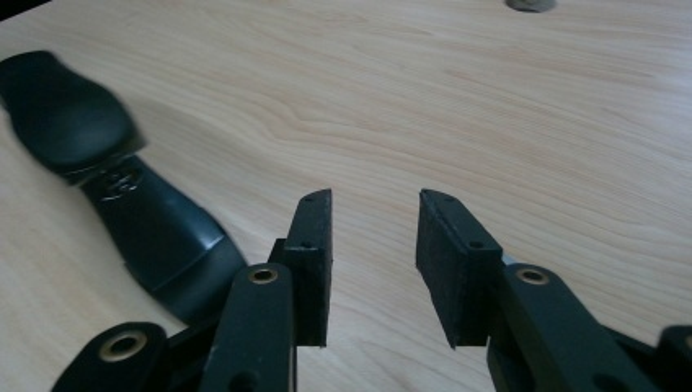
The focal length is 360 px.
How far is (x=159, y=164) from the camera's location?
0.807ft

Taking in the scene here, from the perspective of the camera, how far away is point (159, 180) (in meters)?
0.212

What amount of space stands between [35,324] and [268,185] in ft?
0.450

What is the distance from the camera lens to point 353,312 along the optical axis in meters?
0.169

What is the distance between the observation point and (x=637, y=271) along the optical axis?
6.77 inches

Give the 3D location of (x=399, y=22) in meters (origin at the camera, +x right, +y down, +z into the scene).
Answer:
(0.054, -0.175, 0.356)

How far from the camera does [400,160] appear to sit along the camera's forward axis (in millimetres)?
231

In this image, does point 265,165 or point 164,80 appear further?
point 164,80

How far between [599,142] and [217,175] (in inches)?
9.88

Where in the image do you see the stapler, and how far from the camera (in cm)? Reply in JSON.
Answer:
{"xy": [123, 203], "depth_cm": 20.3}

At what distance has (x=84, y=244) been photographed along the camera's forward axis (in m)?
0.206

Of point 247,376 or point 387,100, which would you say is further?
point 387,100

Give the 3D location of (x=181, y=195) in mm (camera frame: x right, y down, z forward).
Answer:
(-94, 0, 204)

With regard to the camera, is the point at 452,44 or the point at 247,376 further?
the point at 452,44

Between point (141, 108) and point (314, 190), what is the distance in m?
0.179

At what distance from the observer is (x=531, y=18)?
0.342 metres

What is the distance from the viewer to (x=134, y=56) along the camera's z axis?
0.349 metres
